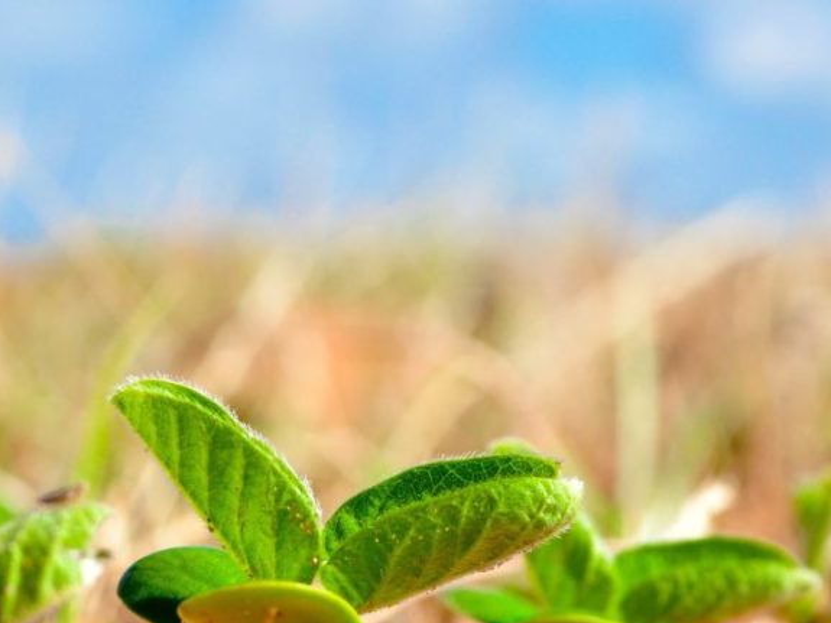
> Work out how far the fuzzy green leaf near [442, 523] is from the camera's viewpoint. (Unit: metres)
0.233
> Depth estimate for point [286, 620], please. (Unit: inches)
9.0
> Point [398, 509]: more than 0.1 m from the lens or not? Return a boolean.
true
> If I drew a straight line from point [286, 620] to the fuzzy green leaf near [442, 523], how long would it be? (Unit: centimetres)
1.8
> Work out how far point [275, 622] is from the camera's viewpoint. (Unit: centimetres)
22.8
